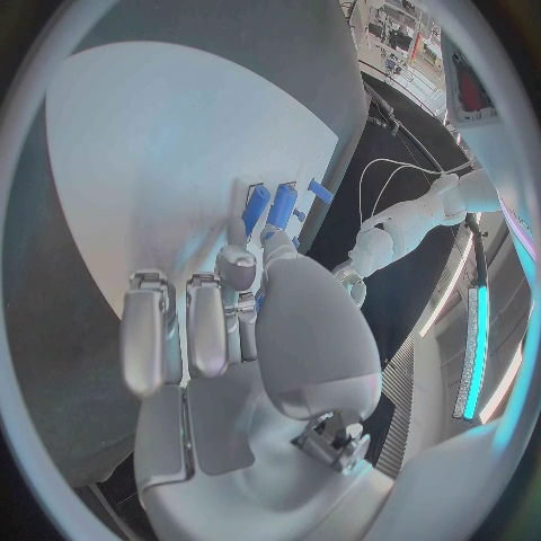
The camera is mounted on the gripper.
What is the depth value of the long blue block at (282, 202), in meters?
0.15 m
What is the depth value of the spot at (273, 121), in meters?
0.11 m
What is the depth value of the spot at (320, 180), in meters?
0.28 m
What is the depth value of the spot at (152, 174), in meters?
0.06 m
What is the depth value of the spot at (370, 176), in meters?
0.54 m
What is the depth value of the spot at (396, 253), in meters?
0.31 m
